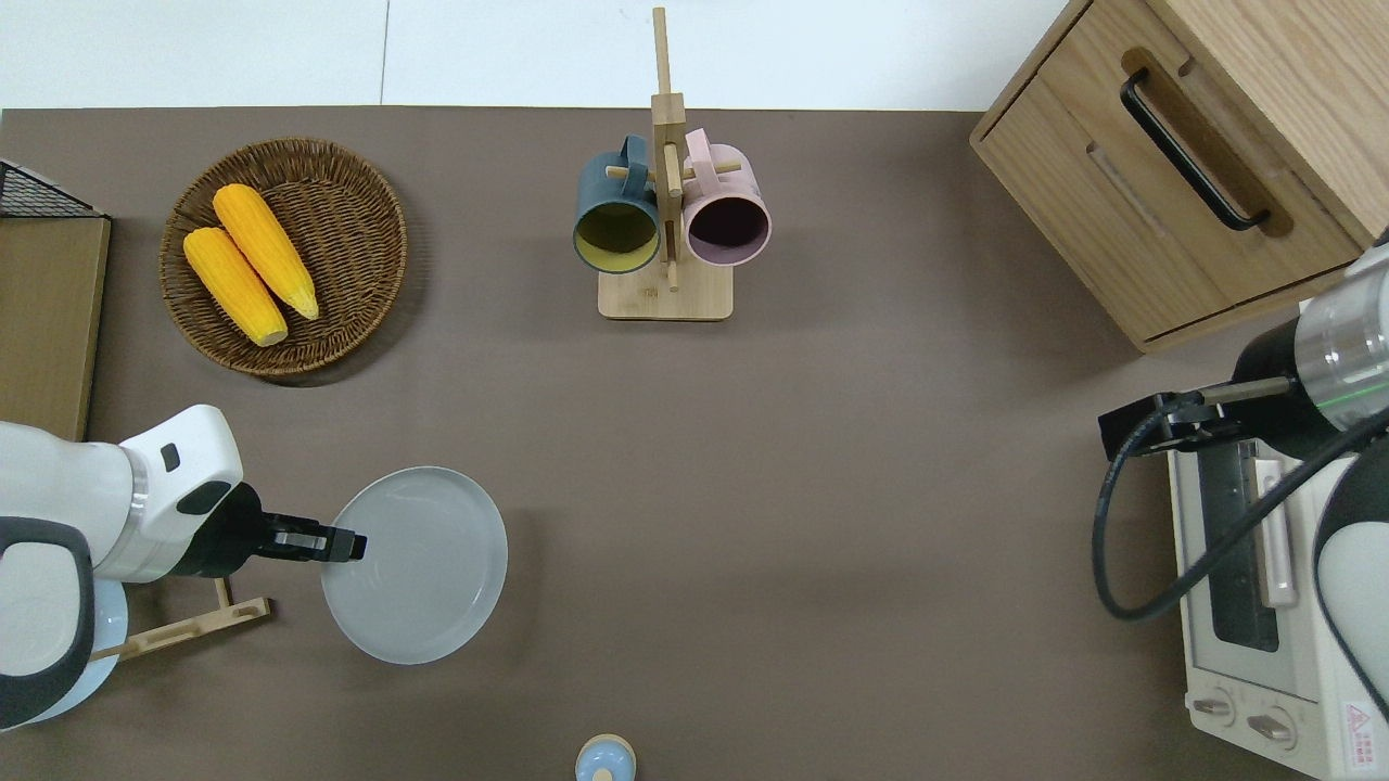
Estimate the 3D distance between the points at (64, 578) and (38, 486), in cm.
5.7
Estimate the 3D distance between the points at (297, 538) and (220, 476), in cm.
10.8
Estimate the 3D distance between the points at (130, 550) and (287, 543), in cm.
11.3
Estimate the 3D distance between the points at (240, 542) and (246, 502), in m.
0.03
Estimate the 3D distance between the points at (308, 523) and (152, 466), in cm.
14.6
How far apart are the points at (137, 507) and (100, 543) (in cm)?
2.8
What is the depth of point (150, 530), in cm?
47.8
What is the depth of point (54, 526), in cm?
42.3
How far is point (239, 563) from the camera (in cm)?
55.3
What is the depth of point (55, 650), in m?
0.40
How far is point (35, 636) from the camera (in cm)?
39.4
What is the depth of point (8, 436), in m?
0.42
